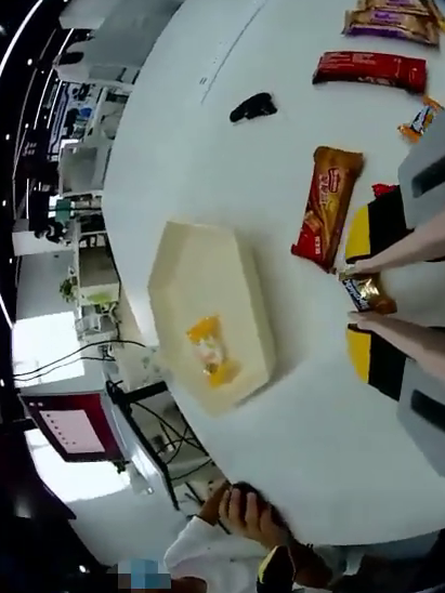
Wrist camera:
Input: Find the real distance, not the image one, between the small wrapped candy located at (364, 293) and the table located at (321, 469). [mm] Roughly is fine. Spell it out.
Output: One hundred eighty-one millimetres
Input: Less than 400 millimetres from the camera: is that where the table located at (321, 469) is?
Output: Yes
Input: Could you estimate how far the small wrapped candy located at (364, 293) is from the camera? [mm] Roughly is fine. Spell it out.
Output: One hundred sixteen millimetres
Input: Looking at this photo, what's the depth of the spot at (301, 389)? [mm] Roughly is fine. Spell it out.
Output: One hundred seventy-five millimetres
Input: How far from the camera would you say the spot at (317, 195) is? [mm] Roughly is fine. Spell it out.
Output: One hundred twenty-eight millimetres
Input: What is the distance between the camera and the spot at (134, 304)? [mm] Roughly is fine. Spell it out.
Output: Four hundred ninety-eight millimetres
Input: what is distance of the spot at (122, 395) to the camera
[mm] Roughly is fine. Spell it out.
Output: Four hundred forty-two millimetres
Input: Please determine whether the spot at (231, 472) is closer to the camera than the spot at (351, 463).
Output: No
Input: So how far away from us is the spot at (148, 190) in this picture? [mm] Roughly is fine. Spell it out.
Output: Three hundred seventy millimetres
